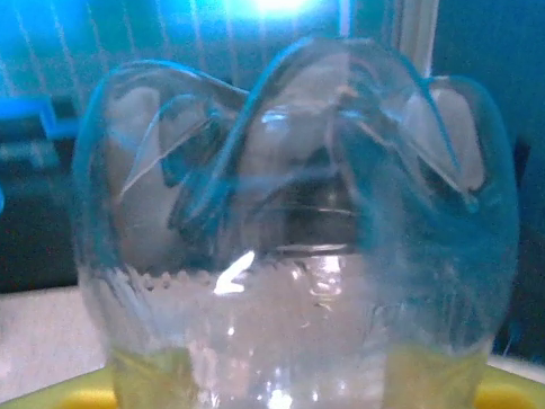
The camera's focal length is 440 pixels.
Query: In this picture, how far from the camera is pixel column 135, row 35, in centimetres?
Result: 50.1 centimetres
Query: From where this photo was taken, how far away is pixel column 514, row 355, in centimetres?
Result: 41.2 centimetres
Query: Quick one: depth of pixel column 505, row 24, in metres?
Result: 0.364 metres
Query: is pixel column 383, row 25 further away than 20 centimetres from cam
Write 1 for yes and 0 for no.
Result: 1
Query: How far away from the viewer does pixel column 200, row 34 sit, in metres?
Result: 0.506 metres
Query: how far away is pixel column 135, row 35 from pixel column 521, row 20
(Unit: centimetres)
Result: 39.0 centimetres
